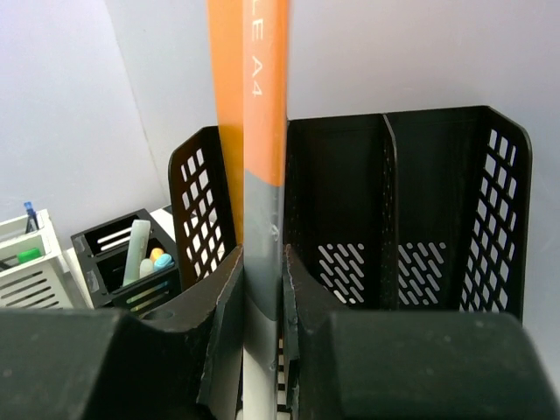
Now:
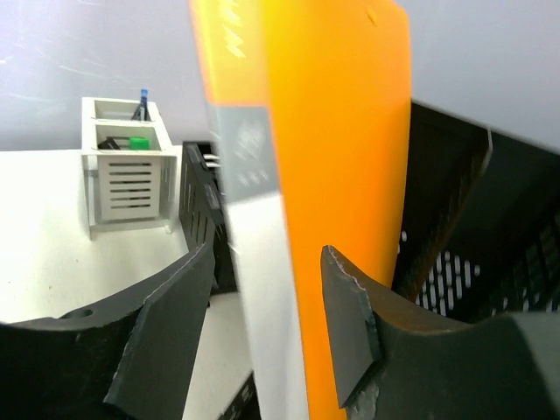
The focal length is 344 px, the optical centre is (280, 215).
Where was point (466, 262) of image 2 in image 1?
[345, 240]
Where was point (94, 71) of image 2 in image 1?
out of view
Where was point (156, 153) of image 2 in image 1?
[41, 259]
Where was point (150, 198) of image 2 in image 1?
[58, 302]
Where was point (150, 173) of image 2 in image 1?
[46, 279]
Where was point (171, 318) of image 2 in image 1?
on the gripper
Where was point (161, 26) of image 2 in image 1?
[32, 137]
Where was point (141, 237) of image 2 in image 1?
hidden
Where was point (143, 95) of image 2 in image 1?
[28, 208]
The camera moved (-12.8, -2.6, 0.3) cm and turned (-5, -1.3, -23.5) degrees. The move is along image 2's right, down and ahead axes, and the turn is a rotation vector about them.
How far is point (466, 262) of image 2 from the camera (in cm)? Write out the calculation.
Same point in image 1: (345, 240)
Lens distortion: small
With the camera's turn undone = (345, 240) rotated by (5, 1.3, 23.5) degrees = (343, 236)
Parallax in x = 343 - 466 = -123 px
Pixels from centre = 343 - 280 = 63 px
Depth = (focal length · move right - pixels from centre · move ahead) / parallax = (344 · (-12.8) - 63 · 0.3) / (-123) = (-4403.2 - 18.9) / (-123) = -4422.1 / (-123) = 36.0 cm
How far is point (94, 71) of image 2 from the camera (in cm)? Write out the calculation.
Same point in image 1: out of view, so can't triangulate
Depth ≈ 61.1 cm
